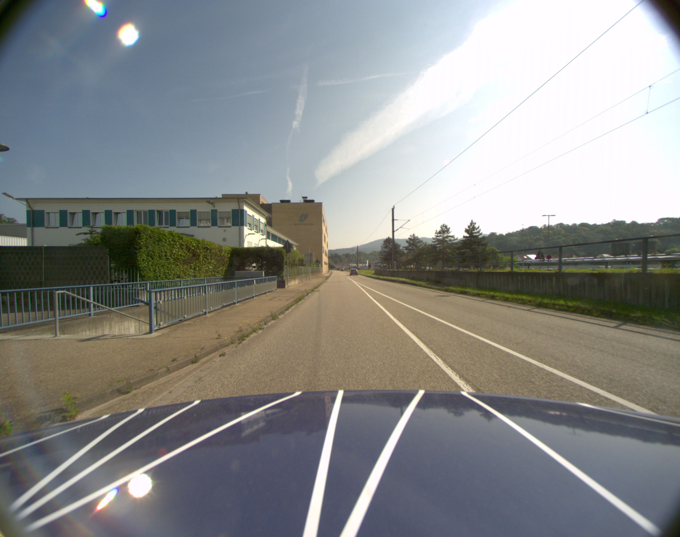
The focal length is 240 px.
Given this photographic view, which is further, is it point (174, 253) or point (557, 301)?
point (174, 253)

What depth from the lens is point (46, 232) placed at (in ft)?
75.2

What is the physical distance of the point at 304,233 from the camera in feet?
200

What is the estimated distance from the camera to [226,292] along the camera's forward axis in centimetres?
920

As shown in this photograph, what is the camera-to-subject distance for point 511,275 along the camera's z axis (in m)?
11.0

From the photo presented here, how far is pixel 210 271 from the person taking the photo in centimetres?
1523

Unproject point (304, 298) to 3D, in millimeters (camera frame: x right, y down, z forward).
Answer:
(-2136, 1569, 13841)

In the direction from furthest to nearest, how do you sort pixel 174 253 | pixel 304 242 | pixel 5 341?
pixel 304 242
pixel 174 253
pixel 5 341

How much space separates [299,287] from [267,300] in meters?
8.80

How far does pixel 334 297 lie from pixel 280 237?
30358mm

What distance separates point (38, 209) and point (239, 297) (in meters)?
28.5

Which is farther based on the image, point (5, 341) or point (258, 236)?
point (258, 236)

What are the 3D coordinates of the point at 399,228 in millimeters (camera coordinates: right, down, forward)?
(8328, -6100, 34464)

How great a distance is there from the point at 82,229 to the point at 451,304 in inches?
1286

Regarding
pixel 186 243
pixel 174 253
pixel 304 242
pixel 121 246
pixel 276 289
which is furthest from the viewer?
pixel 304 242

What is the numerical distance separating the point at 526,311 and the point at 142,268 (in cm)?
1484

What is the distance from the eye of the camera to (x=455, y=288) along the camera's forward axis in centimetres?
1455

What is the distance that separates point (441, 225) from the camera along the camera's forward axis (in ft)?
191

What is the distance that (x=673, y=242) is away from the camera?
5962 mm

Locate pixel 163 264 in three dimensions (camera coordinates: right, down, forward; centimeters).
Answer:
(-826, -30, 1107)

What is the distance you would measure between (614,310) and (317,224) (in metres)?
57.4

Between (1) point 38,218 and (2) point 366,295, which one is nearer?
(2) point 366,295

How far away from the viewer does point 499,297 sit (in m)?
10.4
